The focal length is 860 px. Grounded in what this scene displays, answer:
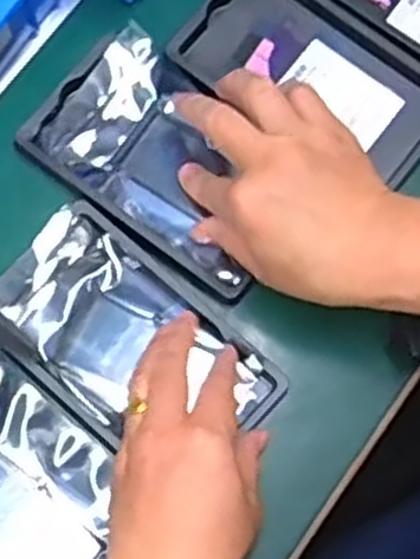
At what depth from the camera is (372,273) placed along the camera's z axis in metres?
0.411

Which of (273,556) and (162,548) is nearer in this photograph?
(162,548)

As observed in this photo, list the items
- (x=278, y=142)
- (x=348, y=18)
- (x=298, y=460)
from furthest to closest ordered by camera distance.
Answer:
(x=348, y=18) → (x=298, y=460) → (x=278, y=142)

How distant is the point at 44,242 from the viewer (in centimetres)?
48.2

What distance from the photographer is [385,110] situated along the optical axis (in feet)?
1.763

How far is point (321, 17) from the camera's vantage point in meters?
0.536

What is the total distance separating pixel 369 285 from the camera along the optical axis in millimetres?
414

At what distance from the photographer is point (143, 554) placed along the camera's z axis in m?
0.384

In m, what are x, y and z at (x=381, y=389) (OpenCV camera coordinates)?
(0.097, 0.062, 0.481)

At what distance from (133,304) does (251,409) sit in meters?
0.089

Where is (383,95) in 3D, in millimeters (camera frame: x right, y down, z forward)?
(107, -113, 535)

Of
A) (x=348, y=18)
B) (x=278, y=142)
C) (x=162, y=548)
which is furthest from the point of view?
(x=348, y=18)

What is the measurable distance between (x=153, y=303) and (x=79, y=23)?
18.6cm

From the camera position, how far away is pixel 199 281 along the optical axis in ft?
1.581

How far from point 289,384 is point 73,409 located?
122 millimetres

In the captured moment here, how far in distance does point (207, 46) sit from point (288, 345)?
0.189 m

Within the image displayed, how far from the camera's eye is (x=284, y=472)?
47.1 cm

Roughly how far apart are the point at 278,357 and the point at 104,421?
0.110m

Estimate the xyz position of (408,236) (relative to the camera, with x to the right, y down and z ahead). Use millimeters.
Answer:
(94, -20, 408)

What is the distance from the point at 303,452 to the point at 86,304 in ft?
0.483

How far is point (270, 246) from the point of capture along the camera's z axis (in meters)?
0.422

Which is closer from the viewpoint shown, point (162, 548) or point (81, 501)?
point (162, 548)

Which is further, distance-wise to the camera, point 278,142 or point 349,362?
point 349,362
